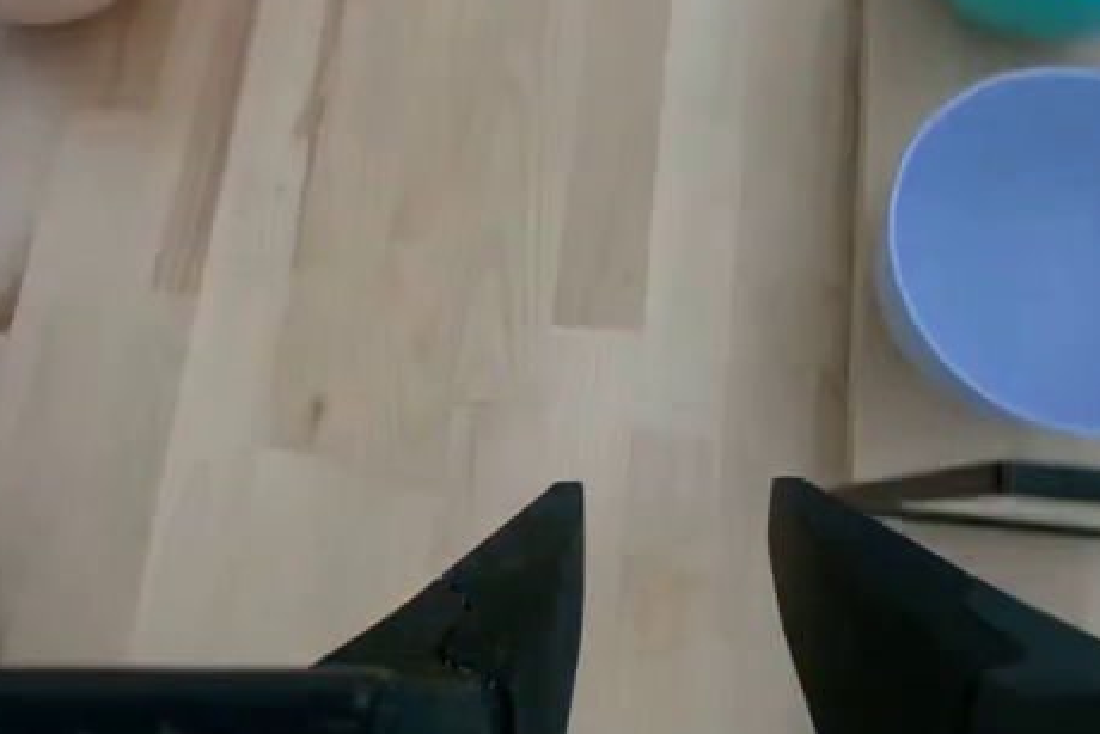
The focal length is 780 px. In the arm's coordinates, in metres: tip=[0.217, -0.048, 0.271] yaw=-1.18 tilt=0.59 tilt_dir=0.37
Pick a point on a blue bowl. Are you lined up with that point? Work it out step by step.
Blue bowl: at (1077, 264)
Spot straight below the gripper: (611, 551)
Error right in the image ≈ 0.208 m
Error up in the image ≈ 0.126 m
Image right, in the arm's axes = (cos(yaw), sin(yaw)) = (cos(-1.18), sin(-1.18)) = (0.381, -0.925)
Image up, in the arm's axes = (-sin(yaw), cos(yaw)) = (0.925, 0.381)
Move = error right * image right + error up * image up = 0.208 * (0.381, -0.925) + 0.126 * (0.925, 0.381) = (0.196, -0.144) m
Target = tip + move = (0.217, -0.048) + (0.196, -0.144) = (0.413, -0.192) m
Distance to move = sqrt(0.196^2 + (-0.144)^2) = 0.243 m
Lined up (within 0.02 m)? 0.243 >= 0.02, so no
